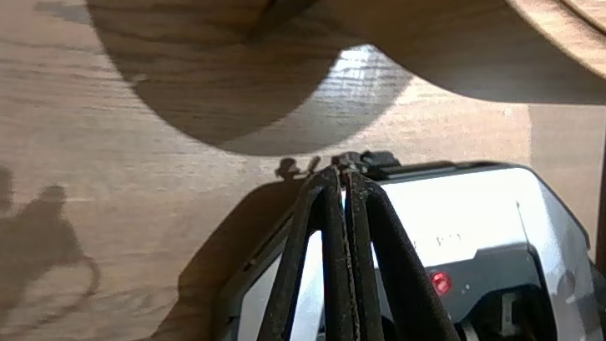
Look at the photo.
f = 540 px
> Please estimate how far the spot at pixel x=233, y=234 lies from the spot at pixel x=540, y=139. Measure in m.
0.544 m
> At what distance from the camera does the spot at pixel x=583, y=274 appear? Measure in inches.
27.1 in
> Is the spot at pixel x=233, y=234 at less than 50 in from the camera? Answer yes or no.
yes
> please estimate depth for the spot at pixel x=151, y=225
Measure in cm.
77.1 cm
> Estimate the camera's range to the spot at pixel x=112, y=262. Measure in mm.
762 mm
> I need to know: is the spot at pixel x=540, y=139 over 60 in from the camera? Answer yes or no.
no
